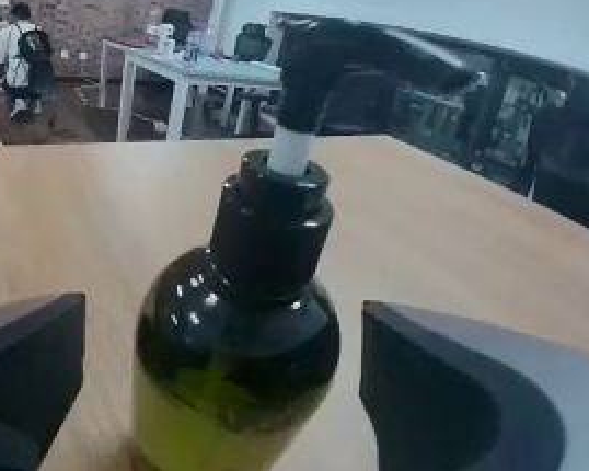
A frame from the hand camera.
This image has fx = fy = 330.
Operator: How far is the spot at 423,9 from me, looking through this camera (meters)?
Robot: about 2.11 m
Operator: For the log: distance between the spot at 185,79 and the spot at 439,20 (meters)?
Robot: about 1.99 m
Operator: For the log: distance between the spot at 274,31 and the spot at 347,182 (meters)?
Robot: about 3.21 m
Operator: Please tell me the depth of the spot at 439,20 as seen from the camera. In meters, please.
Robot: about 2.08 m
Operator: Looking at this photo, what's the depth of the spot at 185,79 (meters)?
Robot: about 1.27 m
